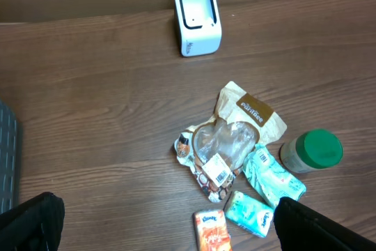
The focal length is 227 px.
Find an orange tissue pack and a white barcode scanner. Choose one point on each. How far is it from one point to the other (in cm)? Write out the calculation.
Orange tissue pack: at (212, 230), depth ≈ 38.2 cm
White barcode scanner: at (197, 26), depth ≈ 47.7 cm
Difference across the image ≈ 38.8 cm
Depth difference = 47.7 − 38.2 = 9.5 cm
Total distance = √(difference across the image² + depth difference²) = √(38.8² + 9.5²) = 39.9 cm
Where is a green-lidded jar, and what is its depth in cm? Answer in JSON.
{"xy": [312, 148], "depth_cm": 37.5}
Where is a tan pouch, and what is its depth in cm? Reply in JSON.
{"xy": [249, 111], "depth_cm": 44.8}
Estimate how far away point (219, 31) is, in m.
0.483
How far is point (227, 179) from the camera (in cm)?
41.7
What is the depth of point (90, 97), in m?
0.487
